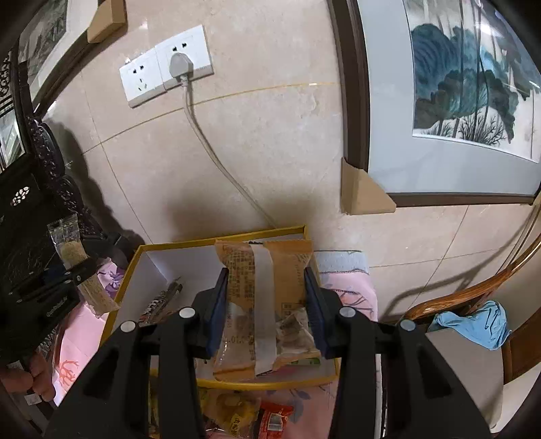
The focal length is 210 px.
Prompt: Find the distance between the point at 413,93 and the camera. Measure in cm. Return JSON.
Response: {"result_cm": 18.5}

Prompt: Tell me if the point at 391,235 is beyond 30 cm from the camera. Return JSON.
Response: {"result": true}

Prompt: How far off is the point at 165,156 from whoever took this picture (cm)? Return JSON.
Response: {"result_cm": 33.3}

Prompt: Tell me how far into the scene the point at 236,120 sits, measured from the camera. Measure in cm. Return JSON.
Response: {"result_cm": 28.2}

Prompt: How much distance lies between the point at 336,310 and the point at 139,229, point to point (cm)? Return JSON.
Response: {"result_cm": 54.5}

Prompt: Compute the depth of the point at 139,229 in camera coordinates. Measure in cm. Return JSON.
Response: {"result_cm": 47.7}

